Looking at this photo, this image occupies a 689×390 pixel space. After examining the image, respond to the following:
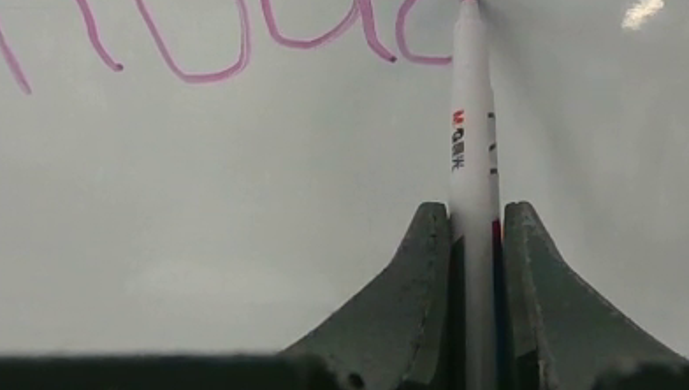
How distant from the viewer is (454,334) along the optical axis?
88 mm

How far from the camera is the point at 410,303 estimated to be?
0.096 metres

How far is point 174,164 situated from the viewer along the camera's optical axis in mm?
247

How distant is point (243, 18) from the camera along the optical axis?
20.4 centimetres

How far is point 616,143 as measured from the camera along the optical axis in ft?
0.672

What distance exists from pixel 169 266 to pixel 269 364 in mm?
251

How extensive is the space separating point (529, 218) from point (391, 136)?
9.5 cm

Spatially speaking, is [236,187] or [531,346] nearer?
[531,346]

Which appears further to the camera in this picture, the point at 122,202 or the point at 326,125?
the point at 122,202

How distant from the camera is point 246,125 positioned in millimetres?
229

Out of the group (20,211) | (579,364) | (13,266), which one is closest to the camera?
(579,364)

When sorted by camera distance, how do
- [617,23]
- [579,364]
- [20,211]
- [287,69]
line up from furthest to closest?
[20,211] > [287,69] > [617,23] > [579,364]

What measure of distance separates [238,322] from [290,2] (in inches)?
5.49

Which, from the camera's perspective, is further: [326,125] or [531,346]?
[326,125]

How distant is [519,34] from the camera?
0.618 feet

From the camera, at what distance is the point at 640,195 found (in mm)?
216

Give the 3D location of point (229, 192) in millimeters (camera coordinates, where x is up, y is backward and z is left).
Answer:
(1, -250, 35)

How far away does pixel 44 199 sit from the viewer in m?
0.270

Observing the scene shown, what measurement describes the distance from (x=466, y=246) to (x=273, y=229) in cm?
14.6

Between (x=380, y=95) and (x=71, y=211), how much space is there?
11.9 centimetres

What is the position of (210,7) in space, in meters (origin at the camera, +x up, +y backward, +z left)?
(0.049, -0.204, 0.034)

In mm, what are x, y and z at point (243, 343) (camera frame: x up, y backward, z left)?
(-55, -304, 36)

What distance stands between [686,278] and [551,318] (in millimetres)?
172
